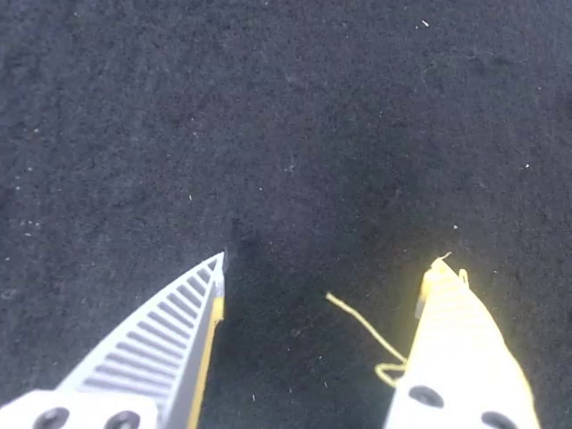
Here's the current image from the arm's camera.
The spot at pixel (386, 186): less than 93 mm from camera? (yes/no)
No.
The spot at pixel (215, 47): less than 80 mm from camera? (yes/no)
No.
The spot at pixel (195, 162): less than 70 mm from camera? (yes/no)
No.
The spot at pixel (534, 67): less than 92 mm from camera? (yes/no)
No.
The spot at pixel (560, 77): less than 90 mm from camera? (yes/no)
No.
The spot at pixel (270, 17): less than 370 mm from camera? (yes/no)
Yes.
